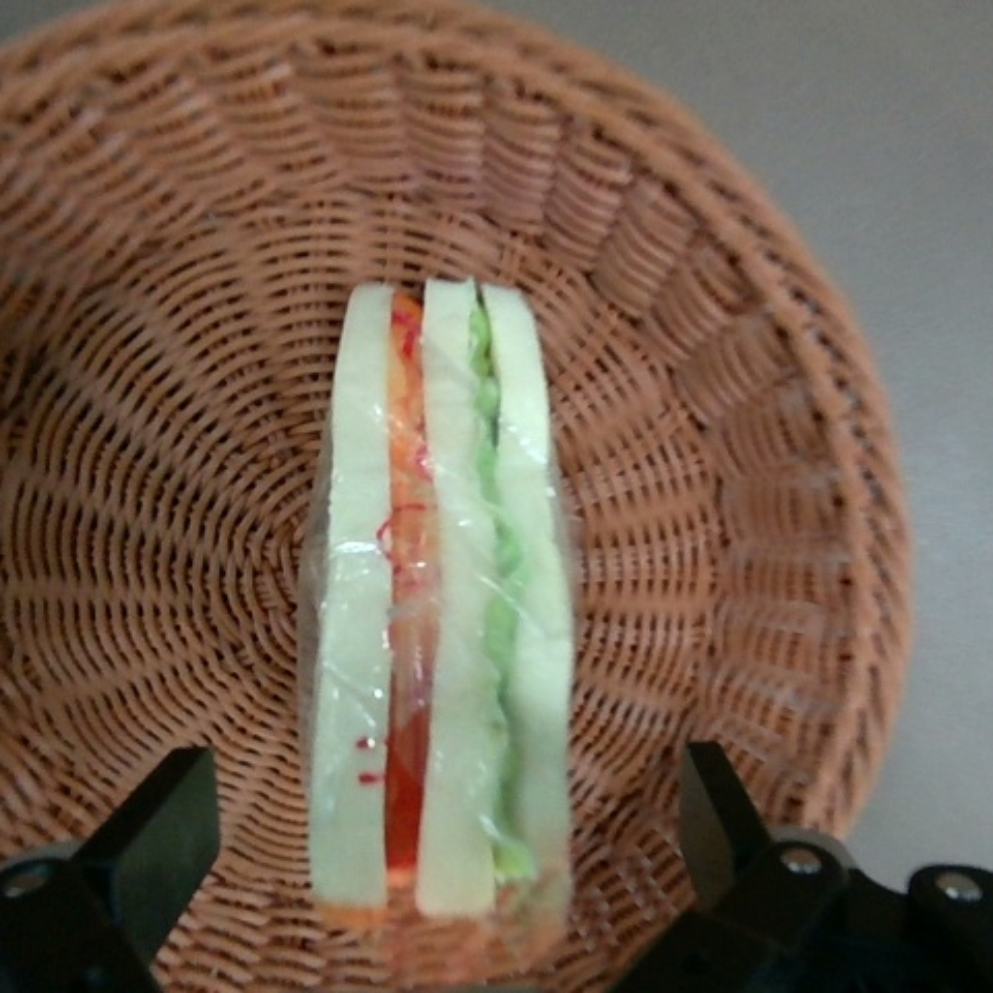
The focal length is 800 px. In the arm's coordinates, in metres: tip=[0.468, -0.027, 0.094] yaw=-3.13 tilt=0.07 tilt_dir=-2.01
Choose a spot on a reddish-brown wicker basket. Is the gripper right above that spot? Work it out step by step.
Reddish-brown wicker basket: at (152, 195)
Where the gripper would land: (504, 763)
Gap right in the picture ≈ -0.090 m
Gap up in the picture ≈ 0.129 m
Picture right, in the arm's axes = (cos(yaw), sin(yaw)) = (cos(-3.13), sin(-3.13)) = (-1.000, -0.012)
Picture up, in the arm's axes = (-sin(yaw), cos(yaw)) = (0.012, -1.000)
Move = gap right * picture right + gap up * picture up = -0.090 * (-1.000, -0.012) + 0.129 * (0.012, -1.000) = (0.092, -0.128) m
Target = tip + move = (0.468, -0.027) + (0.092, -0.128) = (0.560, -0.155) m
Length of the move = sqrt(0.092^2 + (-0.128)^2) = 0.158 m
Lined up (within 0.02 m)? 0.158 >= 0.02, so no
